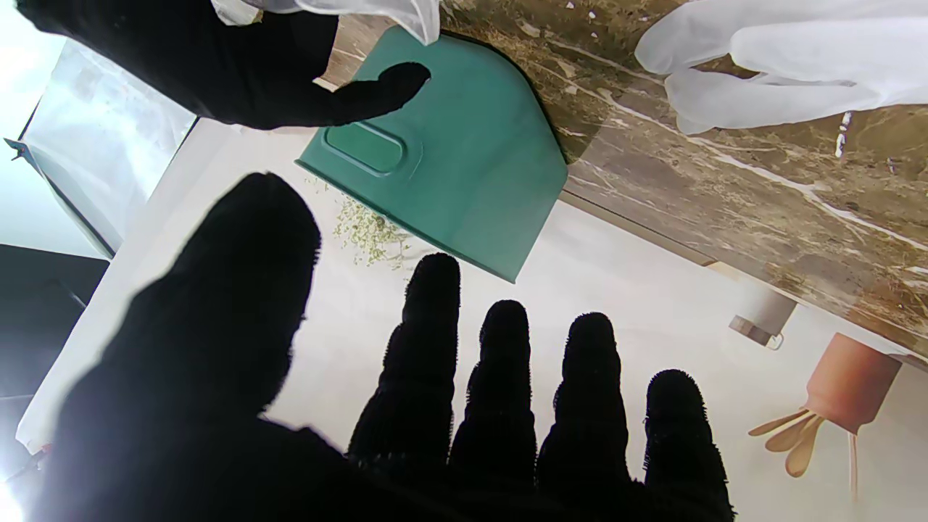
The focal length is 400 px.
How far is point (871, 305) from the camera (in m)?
0.348
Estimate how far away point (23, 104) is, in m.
1.817
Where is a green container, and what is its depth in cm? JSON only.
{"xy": [452, 165], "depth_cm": 28.2}
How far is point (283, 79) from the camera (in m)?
0.191
